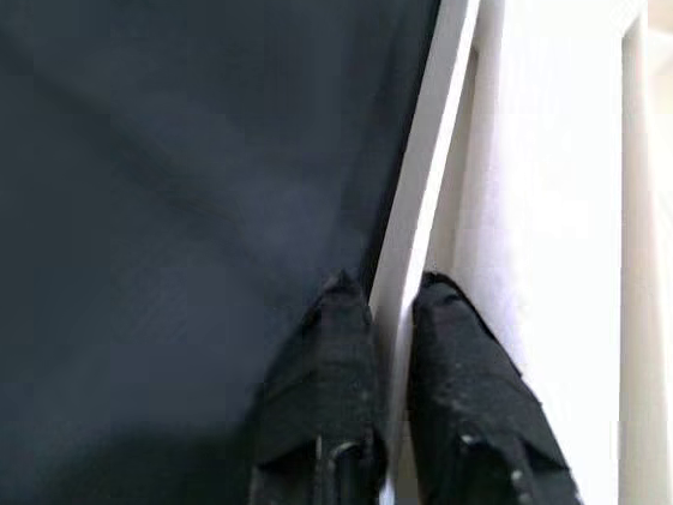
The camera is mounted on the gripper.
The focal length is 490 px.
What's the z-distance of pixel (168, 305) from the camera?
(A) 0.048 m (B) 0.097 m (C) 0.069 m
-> B
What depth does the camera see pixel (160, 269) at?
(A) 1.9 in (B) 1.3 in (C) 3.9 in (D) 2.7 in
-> C
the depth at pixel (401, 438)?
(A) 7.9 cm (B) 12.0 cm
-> A
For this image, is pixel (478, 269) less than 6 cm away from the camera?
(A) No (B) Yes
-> A
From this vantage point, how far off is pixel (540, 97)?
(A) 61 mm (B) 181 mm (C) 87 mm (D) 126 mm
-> D
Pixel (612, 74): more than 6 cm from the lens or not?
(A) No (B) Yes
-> B
